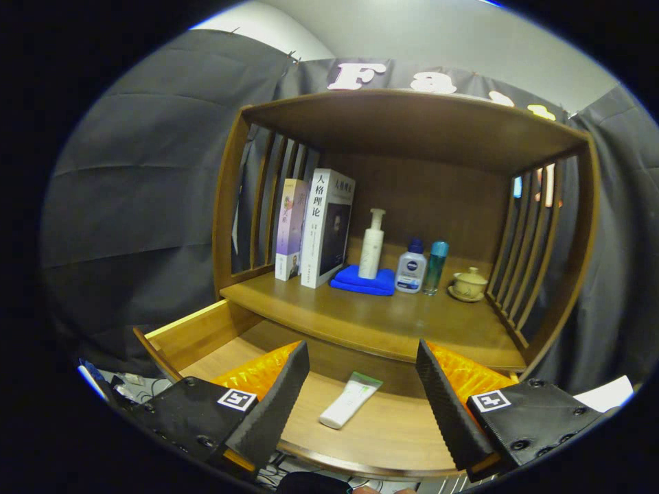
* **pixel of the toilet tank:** not found
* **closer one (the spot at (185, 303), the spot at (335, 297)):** the spot at (335, 297)
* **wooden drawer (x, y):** (195, 332)
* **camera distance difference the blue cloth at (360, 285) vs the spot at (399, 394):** 0.161 m
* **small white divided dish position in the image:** not in this picture
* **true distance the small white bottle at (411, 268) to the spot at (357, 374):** 0.265 m
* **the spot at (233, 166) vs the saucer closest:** the spot at (233, 166)
